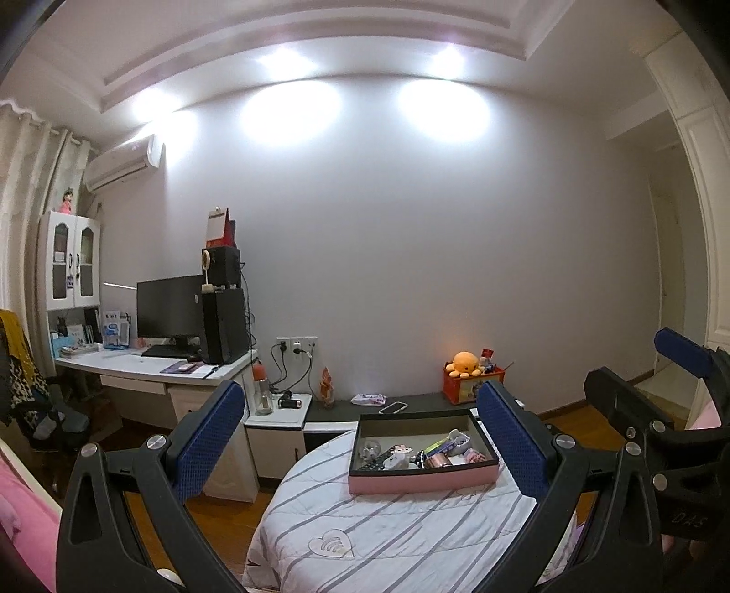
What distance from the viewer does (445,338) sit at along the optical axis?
1598 mm

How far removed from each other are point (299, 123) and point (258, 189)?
0.516 metres

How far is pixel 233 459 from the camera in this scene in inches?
41.75

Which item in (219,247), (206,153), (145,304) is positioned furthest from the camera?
(206,153)

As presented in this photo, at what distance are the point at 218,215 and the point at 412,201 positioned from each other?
1087 millimetres

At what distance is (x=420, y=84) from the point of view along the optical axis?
1514 millimetres

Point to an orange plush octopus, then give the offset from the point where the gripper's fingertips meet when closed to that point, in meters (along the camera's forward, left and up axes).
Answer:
[464, 363], offset (1.278, -0.573, -0.304)

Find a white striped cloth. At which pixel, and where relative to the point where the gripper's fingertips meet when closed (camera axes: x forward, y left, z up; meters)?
(374, 538), offset (0.178, -0.026, -0.323)

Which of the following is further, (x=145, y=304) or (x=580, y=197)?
(x=580, y=197)

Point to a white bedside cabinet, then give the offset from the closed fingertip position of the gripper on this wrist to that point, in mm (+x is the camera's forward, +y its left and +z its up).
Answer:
(278, 427), offset (1071, 375, -568)

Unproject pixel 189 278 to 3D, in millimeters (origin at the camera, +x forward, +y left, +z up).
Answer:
(1380, 949, 119)

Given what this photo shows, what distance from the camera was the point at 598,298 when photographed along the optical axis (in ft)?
5.331

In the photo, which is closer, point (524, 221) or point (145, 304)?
point (145, 304)

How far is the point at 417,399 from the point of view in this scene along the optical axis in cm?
153.9

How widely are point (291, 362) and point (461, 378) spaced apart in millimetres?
951

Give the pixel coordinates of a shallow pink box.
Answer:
(422, 483)

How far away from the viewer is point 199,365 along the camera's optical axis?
3.910ft

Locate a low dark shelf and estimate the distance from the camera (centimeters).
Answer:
(410, 404), 147.1 centimeters

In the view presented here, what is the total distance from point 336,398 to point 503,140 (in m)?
2.057

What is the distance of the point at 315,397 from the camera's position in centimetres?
158.4

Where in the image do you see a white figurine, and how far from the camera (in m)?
(396, 461), 0.440 m

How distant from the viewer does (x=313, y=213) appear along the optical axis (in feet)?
5.049

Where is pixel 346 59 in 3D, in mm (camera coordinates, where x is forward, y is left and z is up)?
(1319, 73, 1555)
